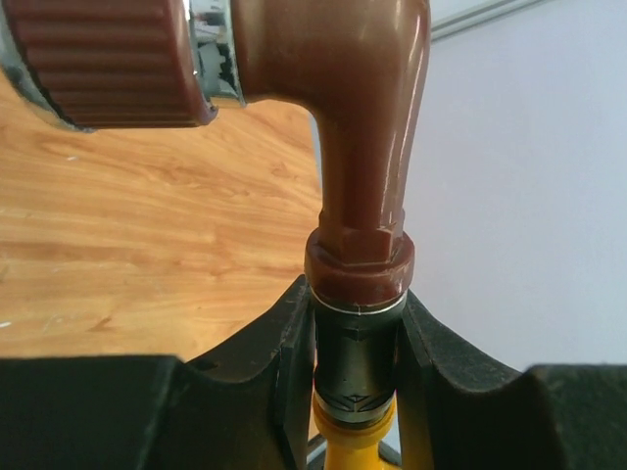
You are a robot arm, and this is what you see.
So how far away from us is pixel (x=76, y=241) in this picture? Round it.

~38 centimeters

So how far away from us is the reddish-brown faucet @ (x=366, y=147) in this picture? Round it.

~7 centimeters

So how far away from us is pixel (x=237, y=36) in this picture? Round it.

~6 centimeters

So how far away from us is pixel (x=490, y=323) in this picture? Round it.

~76 centimeters

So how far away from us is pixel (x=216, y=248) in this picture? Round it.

~54 centimeters

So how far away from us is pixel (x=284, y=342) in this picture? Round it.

~9 centimeters

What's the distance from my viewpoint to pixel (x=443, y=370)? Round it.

~7 centimeters

